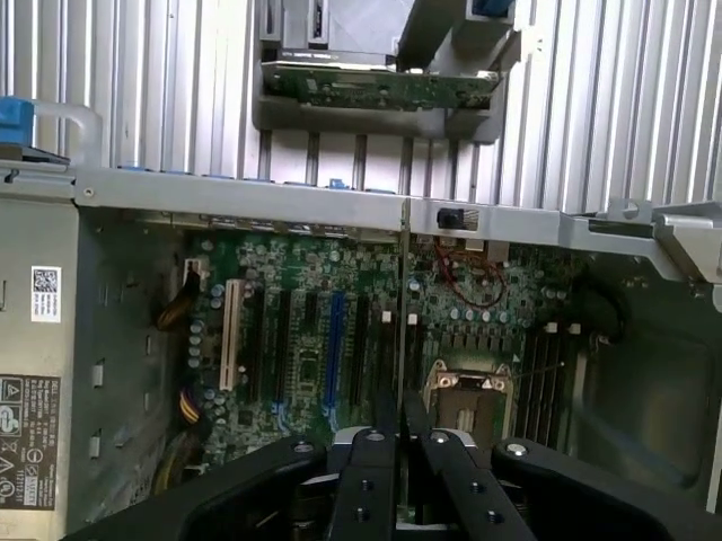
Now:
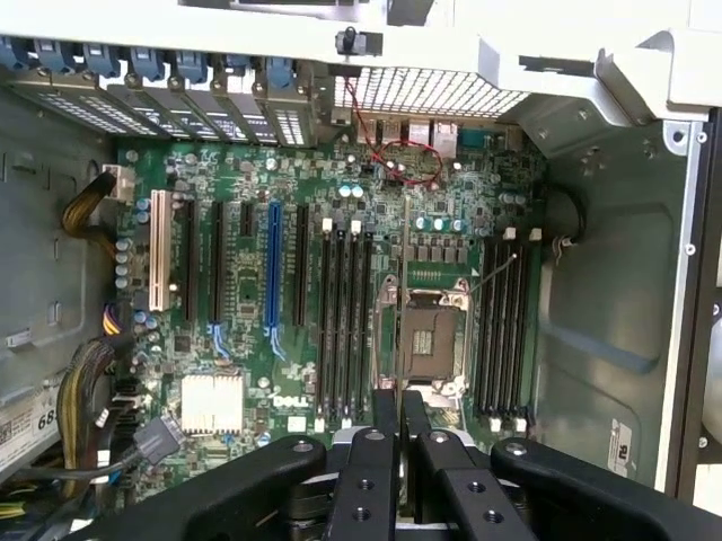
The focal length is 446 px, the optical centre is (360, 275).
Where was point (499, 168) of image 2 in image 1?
[542, 264]
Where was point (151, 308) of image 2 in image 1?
[221, 388]
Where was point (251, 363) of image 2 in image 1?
[307, 436]
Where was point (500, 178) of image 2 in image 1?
[543, 274]
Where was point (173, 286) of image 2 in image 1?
[242, 368]
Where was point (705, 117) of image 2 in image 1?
out of view
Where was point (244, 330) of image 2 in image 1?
[302, 406]
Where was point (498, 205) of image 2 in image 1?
[540, 298]
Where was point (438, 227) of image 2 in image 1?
[485, 318]
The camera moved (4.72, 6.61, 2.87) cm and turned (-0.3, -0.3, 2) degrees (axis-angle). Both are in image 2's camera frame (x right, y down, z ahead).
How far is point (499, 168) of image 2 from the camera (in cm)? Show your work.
In image 1: (542, 264)
Lens distortion: small
Without the rotation = (542, 264) rotated by (0.3, 0.3, -2) degrees = (544, 255)
Shift in y = 255 - 168 = 87 px
Pixels from centre = 255 - 275 = -20 px
Depth = (focal length × move down - pixels from centre × move ahead) / shift = (446 × 6.61 - (-20) × 2.87) / 87 = (2948.06 - (-57.4)) / 87 = 3005.46 / 87 = 34.5 cm
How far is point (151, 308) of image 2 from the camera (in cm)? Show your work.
In image 1: (221, 388)
Lens distortion: small
Without the rotation = (221, 388) rotated by (0.3, 0.3, -2) degrees = (228, 390)
Shift in y = 390 - 308 = 82 px
Pixels from centre = 390 - 275 = 115 px
Depth = (focal length × move down - pixels from centre × move ahead) / shift = (446 × 6.61 - 115 × 2.87) / 82 = (2948.06 - 330.05) / 82 = 2618.01 / 82 = 31.9 cm
